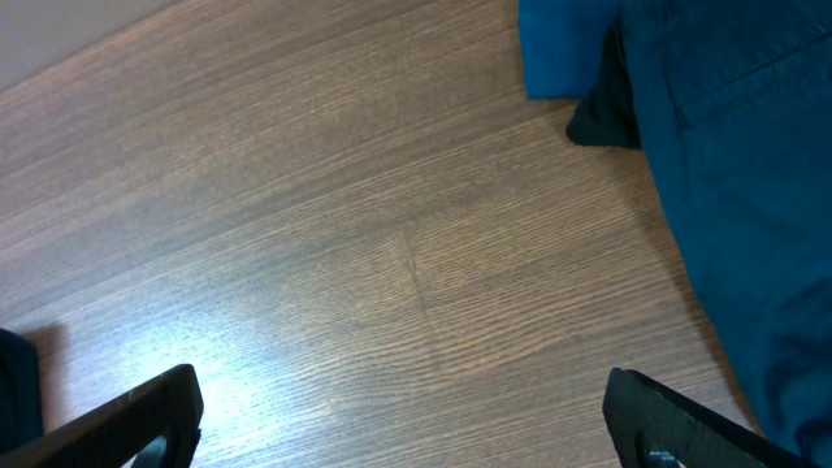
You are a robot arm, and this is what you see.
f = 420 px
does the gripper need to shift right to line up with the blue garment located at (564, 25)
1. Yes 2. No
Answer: 1
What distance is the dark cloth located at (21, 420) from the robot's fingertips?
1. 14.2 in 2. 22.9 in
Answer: 1
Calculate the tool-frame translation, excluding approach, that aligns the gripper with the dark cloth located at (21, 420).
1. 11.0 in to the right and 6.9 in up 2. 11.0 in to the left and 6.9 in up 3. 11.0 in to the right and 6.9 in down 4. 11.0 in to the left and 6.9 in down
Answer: 4
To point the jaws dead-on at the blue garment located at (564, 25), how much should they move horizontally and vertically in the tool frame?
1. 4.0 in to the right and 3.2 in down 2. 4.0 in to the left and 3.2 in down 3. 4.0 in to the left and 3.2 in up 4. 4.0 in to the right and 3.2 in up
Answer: 4
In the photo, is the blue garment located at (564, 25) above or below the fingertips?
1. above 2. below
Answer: 1
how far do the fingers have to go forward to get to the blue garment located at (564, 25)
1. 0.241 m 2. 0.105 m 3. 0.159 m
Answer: 1
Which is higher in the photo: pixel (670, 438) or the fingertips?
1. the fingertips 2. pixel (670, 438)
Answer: 1
